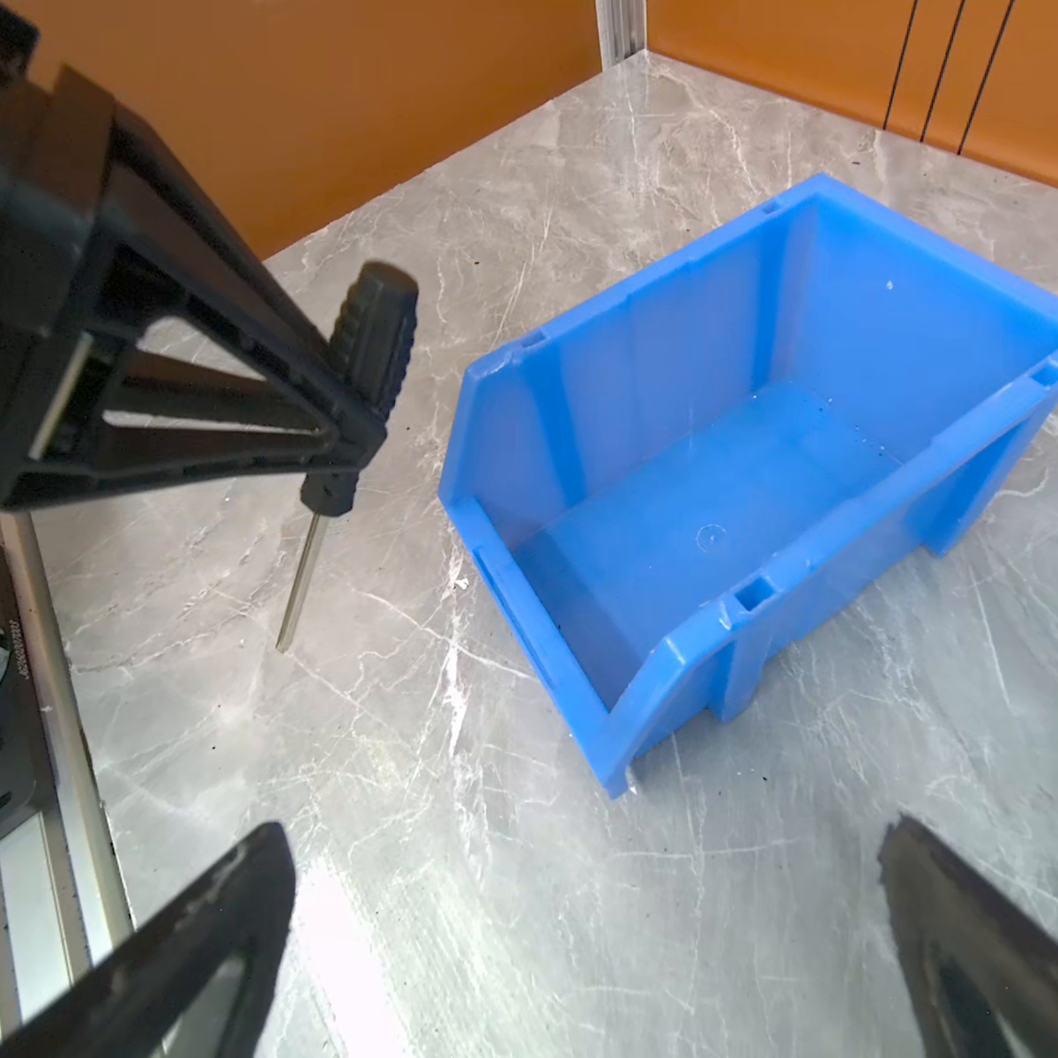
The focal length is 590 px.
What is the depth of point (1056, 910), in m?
0.22
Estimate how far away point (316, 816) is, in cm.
27.0
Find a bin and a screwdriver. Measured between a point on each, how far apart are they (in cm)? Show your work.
Bin: at (722, 477), depth ~ 34.1 cm
Screwdriver: at (371, 329), depth ~ 16.1 cm
Difference in the image plane ~ 13.9 cm
Depth difference = 34.1 - 16.1 = 18.0 cm
Distance = sqrt(difference in the image plane**2 + depth difference**2) = sqrt(13.9**2 + 18.0**2) = 22.7 cm
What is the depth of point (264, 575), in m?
0.35
